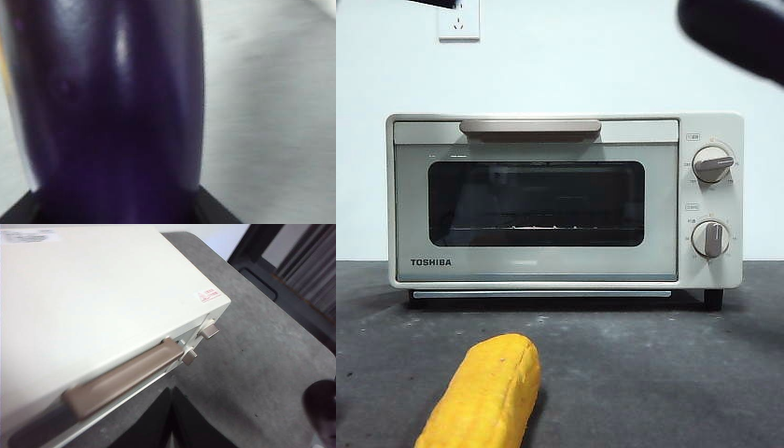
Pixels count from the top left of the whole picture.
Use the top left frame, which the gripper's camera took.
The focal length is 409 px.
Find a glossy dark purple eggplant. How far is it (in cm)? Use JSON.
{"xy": [98, 59], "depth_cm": 7.1}
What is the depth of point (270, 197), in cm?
30.1
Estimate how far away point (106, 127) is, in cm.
7.6
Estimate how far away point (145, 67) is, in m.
0.07
